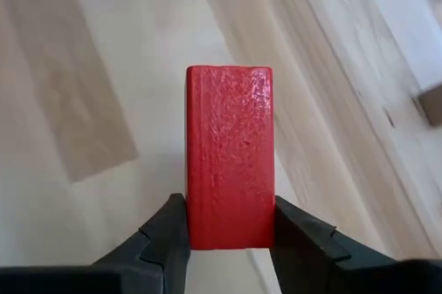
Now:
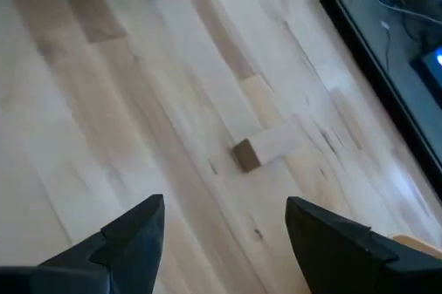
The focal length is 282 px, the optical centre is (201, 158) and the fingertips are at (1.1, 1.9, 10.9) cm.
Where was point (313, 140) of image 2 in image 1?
out of view
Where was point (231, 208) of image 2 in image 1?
[410, 173]
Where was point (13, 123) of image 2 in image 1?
[170, 50]
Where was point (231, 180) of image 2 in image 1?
[413, 136]
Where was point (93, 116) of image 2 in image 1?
[247, 46]
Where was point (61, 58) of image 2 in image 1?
out of view
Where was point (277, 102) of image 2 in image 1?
out of view
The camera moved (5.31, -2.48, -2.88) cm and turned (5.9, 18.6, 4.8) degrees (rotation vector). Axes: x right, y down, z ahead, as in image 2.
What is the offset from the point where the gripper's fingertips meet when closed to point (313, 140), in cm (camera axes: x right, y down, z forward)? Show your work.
Match in image 1: out of view, so can't triangulate
Depth ~ 34.0 cm
Right of the camera = (x - centre x) * depth / focal length = (313 - 201) * 34.0 / 282 = 13.5 cm
Down from the camera = (y - centre y) * depth / focal length = (140 - 158) * 34.0 / 282 = -2.2 cm
Offset = (right, down, depth) - fingertips = (13.5, -2.2, 34.0) - (1.1, 1.9, 10.9) = (12.4, -4.1, 23.1) cm
Between the fingers? no
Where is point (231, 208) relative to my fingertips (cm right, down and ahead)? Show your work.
Match in image 1: (410, 173)
Lens distortion: small
Corrected for the turn = (410, 173) rotated by (-5.9, -18.6, -4.8) degrees = (295, 186)
Parallax in x = 295 - 231 = 64 px
Pixels from centre = 295 - 201 = 94 px
Depth = (focal length * move right - pixels from centre * move ahead) / parallax = (282 * 5.31 - 94 * (-2.88)) / 64 = (1497.42 - (-270.72)) / 64 = 1768.14 / 64 = 27.6 cm
Right of the camera = (x - centre x) * depth / focal length = (231 - 201) * 27.6 / 282 = 2.9 cm
Down from the camera = (y - centre y) * depth / focal length = (208 - 158) * 27.6 / 282 = 4.9 cm
Offset = (right, down, depth) - fingertips = (2.9, 4.9, 27.6) - (1.1, 1.9, 10.9) = (1.8, 3.0, 16.7) cm
Between the fingers? no
